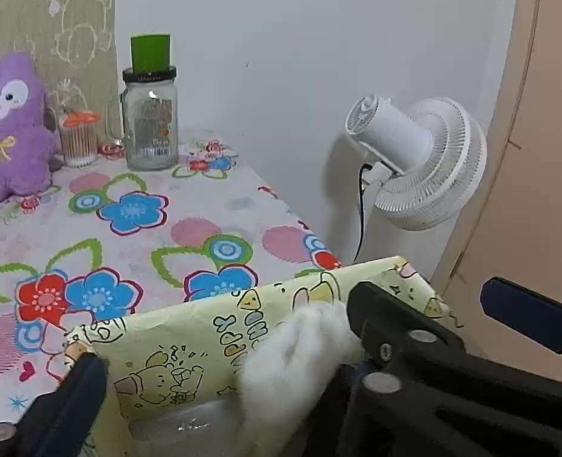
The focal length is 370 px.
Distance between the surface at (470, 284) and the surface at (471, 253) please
Close to 0.113m.
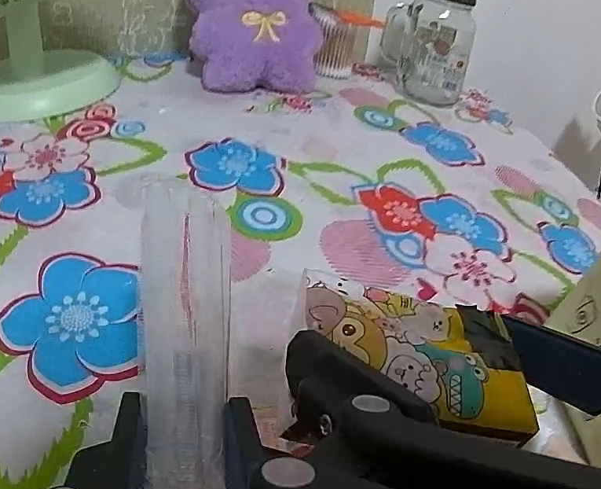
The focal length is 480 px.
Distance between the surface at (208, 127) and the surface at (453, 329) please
Close to 0.313m.
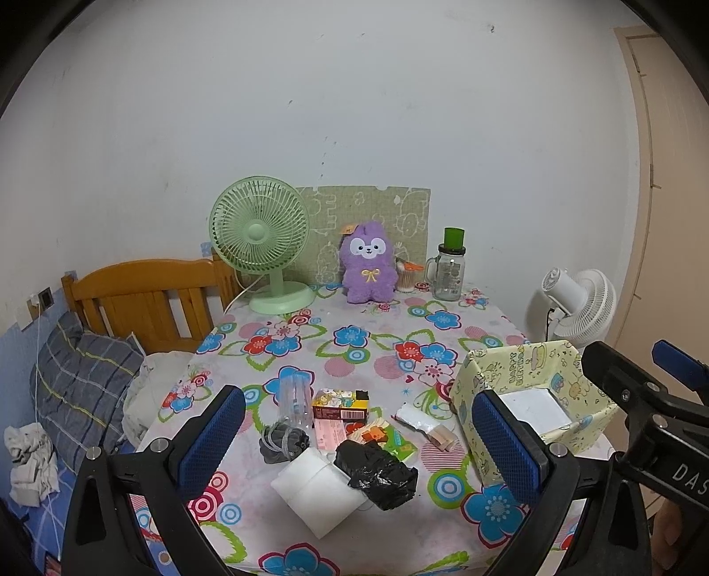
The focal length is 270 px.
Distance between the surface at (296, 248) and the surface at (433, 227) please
Close to 0.416m.
